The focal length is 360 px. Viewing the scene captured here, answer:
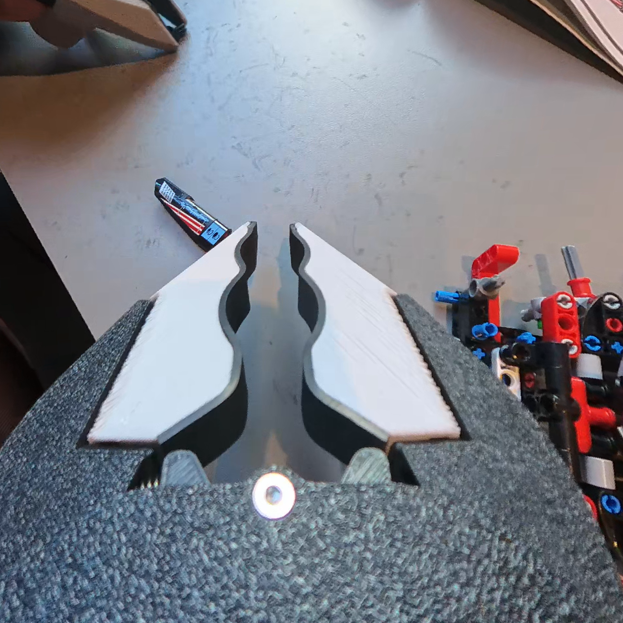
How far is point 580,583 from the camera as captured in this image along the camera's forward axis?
56mm

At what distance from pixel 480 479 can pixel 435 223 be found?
0.134 m

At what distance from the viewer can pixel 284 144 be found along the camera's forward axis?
0.181 meters

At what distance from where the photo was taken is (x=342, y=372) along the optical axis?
79 millimetres

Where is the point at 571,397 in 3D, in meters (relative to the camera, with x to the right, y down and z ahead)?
(0.078, 0.024, 0.125)

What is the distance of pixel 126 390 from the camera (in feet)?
0.230

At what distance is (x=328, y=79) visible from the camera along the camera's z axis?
0.629ft

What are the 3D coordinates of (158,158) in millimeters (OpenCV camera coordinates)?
(-82, -82, 175)

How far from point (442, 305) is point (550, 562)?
0.118 metres

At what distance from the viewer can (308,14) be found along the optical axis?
0.662ft

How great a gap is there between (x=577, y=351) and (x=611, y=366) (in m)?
0.014

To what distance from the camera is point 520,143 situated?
18.7 centimetres

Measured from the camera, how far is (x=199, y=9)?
0.199 meters

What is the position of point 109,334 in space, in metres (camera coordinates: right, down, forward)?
(-0.047, 0.005, 0.081)

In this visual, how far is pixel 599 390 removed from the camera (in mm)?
135
